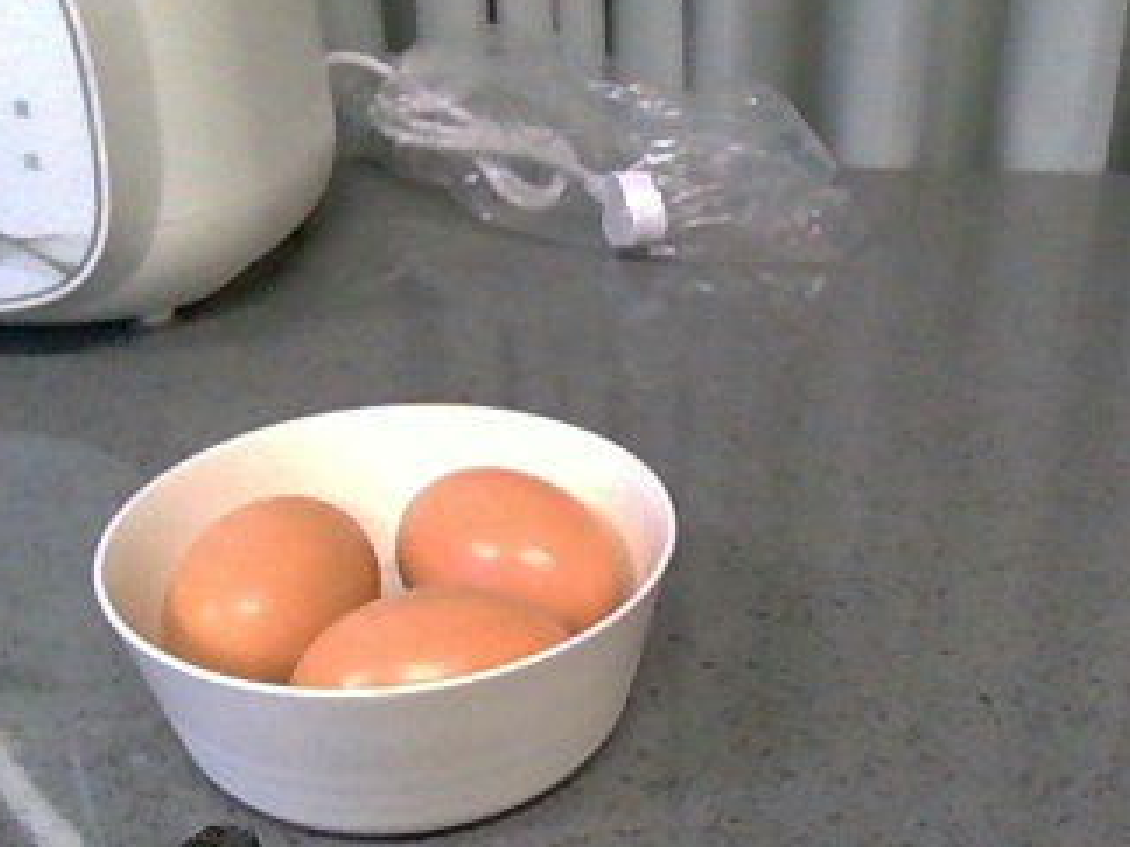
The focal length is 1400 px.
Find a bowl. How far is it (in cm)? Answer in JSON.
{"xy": [428, 754], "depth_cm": 25.7}
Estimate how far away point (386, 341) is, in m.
0.509
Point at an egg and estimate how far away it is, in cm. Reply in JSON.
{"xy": [481, 526], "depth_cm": 30.7}
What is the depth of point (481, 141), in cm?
63.5
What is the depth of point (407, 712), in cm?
24.6
